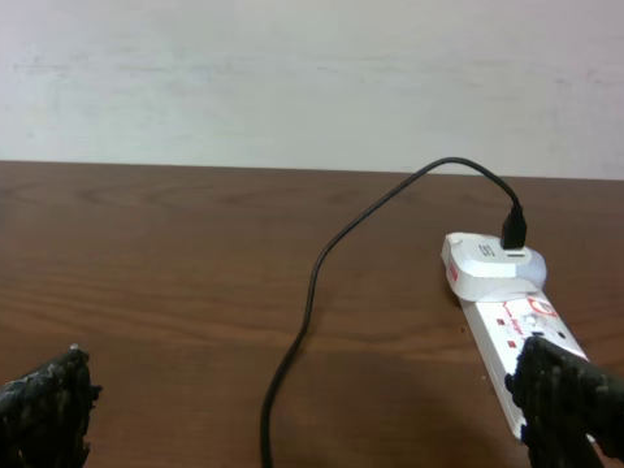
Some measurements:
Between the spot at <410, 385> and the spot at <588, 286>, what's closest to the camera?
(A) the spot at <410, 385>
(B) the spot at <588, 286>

(A)

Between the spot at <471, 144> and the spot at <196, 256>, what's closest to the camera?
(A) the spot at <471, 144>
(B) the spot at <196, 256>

(B)

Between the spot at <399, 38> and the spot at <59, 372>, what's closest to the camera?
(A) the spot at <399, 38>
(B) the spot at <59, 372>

(B)

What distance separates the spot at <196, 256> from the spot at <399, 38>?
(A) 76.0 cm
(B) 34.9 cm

(B)

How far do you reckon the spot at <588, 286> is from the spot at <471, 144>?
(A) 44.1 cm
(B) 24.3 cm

(B)

